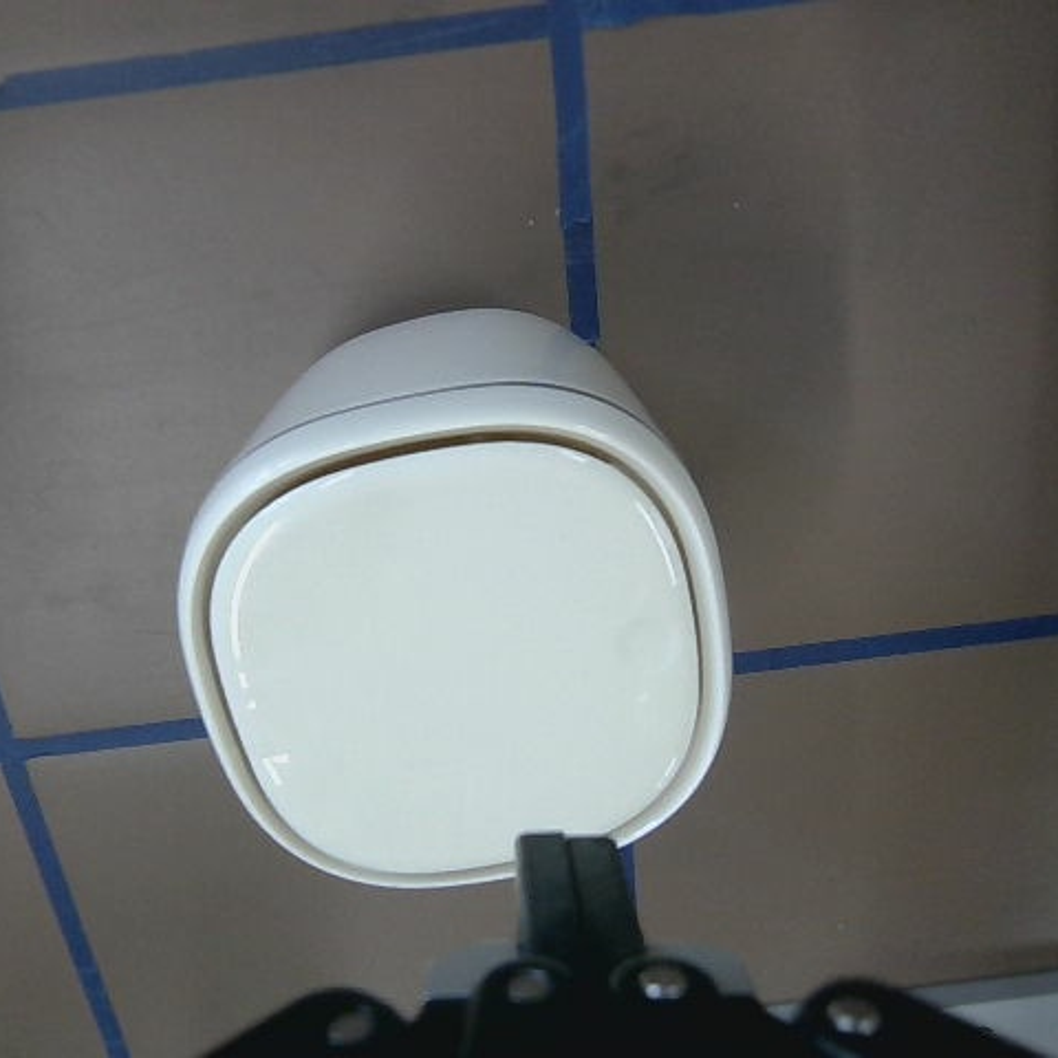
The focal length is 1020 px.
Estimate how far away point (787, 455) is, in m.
0.368
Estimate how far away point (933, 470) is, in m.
0.372
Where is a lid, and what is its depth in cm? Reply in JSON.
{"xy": [452, 629], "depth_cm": 23.6}
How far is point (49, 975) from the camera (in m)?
0.456
